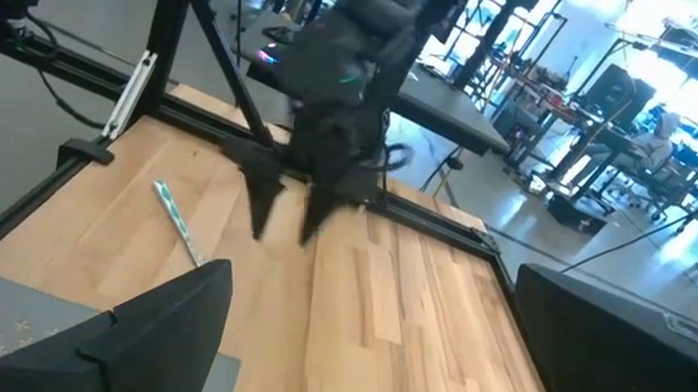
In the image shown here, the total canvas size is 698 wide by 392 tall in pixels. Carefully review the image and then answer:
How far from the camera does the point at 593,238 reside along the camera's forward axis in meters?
4.36

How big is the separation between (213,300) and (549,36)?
571.9cm

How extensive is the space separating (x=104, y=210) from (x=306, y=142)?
278 mm

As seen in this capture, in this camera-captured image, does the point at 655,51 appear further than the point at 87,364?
Yes

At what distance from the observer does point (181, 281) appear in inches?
3.50

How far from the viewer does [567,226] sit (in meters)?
4.27

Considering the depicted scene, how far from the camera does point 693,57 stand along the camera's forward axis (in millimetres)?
4619

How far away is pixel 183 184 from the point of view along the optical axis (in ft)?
2.02

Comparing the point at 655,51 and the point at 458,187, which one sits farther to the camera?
the point at 655,51

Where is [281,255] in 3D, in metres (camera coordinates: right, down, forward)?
(-0.096, 0.084, 0.594)

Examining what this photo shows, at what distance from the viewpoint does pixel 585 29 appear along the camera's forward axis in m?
4.80

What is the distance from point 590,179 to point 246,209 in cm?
463.0

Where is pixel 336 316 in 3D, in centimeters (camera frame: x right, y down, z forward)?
(-1.8, 15.8, 55.0)

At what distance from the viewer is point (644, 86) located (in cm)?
406.8

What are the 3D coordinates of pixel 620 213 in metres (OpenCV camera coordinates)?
(3.133, 0.203, 4.871)

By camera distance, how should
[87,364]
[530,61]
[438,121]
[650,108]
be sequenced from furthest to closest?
[530,61], [650,108], [438,121], [87,364]

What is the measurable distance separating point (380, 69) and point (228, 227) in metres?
0.32

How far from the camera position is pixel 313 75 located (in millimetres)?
351

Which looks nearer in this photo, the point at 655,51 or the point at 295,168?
the point at 295,168

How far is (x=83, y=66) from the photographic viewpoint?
71.1 cm

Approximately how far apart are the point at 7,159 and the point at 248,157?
1730 millimetres

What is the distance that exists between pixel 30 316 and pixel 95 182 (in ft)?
1.20

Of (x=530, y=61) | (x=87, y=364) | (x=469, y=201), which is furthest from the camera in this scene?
(x=530, y=61)
